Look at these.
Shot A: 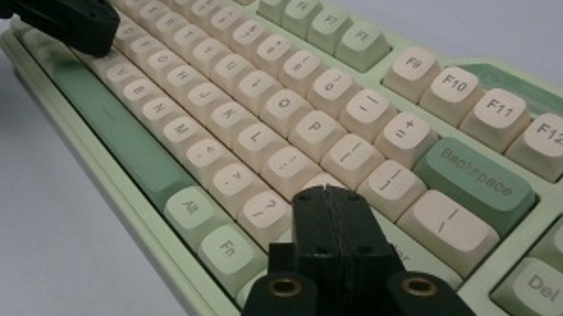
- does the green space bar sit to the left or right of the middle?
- left
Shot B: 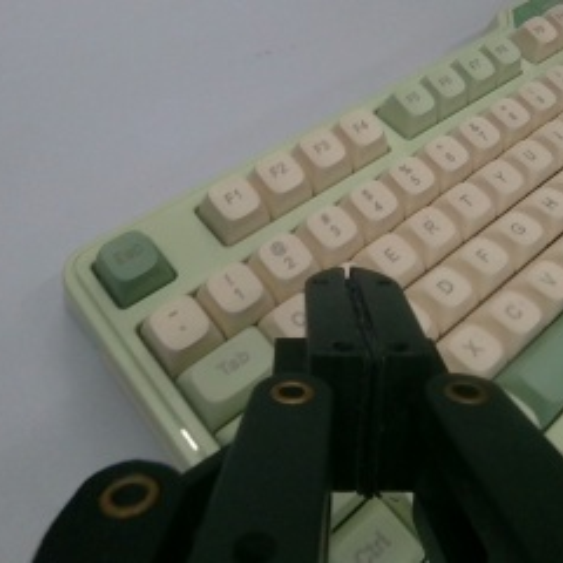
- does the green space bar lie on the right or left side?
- right
